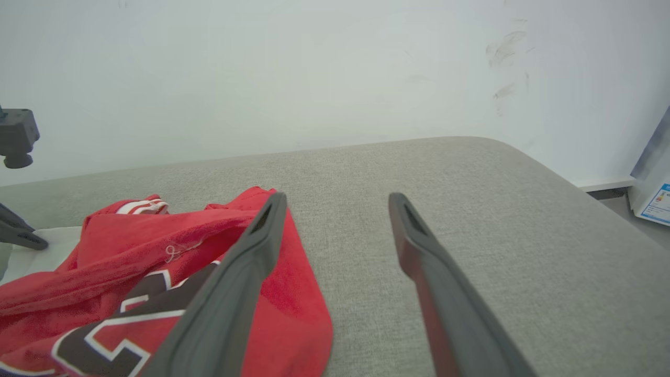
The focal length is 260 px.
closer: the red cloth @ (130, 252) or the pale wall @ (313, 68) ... the red cloth
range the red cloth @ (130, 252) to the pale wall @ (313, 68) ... 47.4 centimetres
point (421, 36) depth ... 50.6 centimetres
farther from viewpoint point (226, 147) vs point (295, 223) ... point (226, 147)
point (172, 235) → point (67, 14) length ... 59.9 centimetres
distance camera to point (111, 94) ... 52.0 centimetres
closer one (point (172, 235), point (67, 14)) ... point (172, 235)
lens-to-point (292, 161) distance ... 39.4 centimetres
